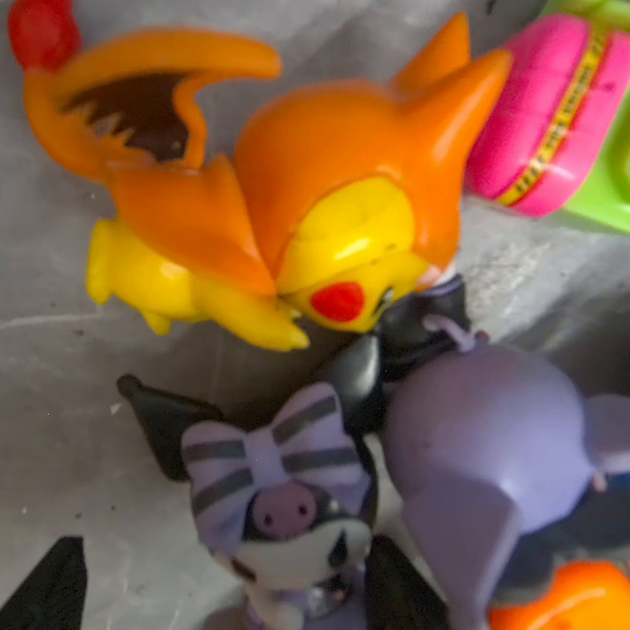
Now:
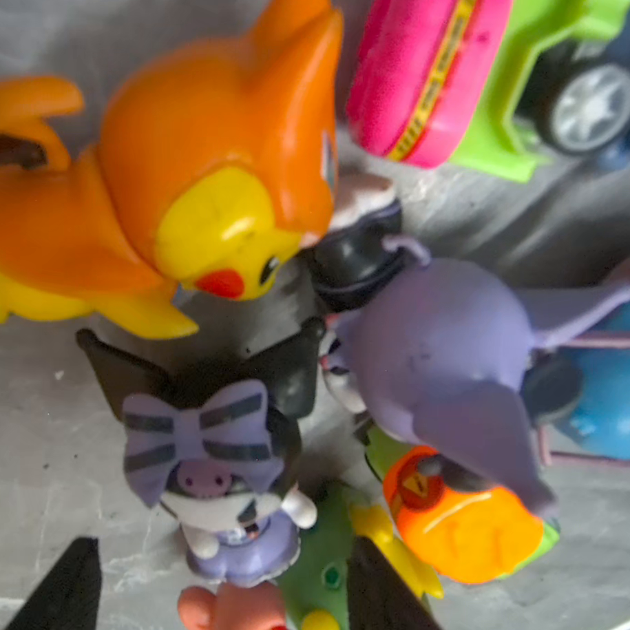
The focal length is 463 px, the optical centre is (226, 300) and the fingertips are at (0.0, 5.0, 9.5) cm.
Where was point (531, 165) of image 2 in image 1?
out of view
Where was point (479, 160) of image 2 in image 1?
[595, 210]
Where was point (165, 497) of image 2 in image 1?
[238, 544]
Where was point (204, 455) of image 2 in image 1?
[284, 478]
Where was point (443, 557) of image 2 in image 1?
out of view
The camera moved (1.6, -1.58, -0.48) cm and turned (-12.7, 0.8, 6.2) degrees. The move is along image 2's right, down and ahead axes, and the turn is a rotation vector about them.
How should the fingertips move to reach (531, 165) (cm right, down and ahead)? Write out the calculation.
In image 1: out of view, so can't triangulate
Depth ≈ 7.8 cm
Right of the camera ≈ 5.2 cm
Down from the camera ≈ -2.1 cm
Offset = (right, down, depth) - fingertips = (5.2, -2.1, 7.8) - (0.0, 5.0, 9.5) = (5.2, -7.1, -1.7) cm
If I closed now, would that point be between the fingertips? no
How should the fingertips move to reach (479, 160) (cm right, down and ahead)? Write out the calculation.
In image 1: (595, 210)
Lens distortion: small
With the camera's turn undone = (595, 210) rotated by (12.7, -0.8, -6.2) degrees = (596, 55)
Disparity in x = 596 - 479 = 117 px
Pixels from centre = 596 - 226 = 370 px
Depth = (focal length · move right - pixels from centre · move ahead) / disparity = (463 · 1.6 - 370 · (-0.48)) / 117 = (740.8 - (-177.6)) / 117 = 918.4 / 117 = 7.8 cm
Right of the camera ≈ 4.3 cm
Down from the camera ≈ -2.2 cm
Offset = (right, down, depth) - fingertips = (4.3, -2.2, 7.8) - (0.0, 5.0, 9.5) = (4.3, -7.2, -1.7) cm
If I closed now, would that point be between the fingertips? no
